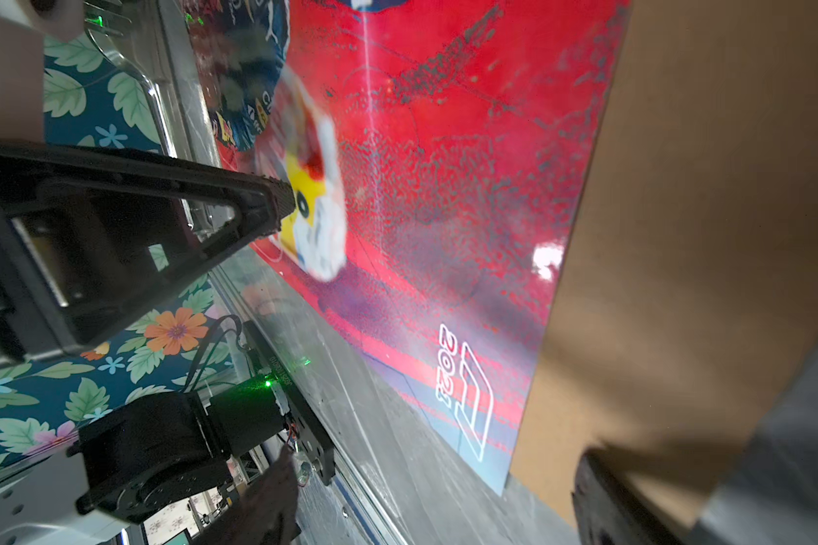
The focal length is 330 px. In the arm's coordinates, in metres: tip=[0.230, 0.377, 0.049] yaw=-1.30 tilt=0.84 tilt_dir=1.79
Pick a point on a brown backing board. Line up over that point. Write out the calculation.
Brown backing board: at (727, 237)
Spot straight below the gripper: (500, 411)
Error right in the picture ≈ 0.043 m
Error up in the picture ≈ 0.068 m
Picture right, in the arm's axes = (cos(yaw), sin(yaw)) = (cos(-1.30), sin(-1.30)) = (0.267, -0.964)
Picture up, in the arm's axes = (-sin(yaw), cos(yaw)) = (0.964, 0.267)
Move = error right × picture right + error up × picture up = 0.043 × (0.267, -0.964) + 0.068 × (0.964, 0.267) = (0.077, -0.023) m
Goal = tip + move = (0.230, 0.377) + (0.077, -0.023) = (0.307, 0.354) m
Distance to move = √(0.077² + (-0.023)²) = 0.080 m
Lined up already (within 0.02 m)? 0.080 ≥ 0.02, so no
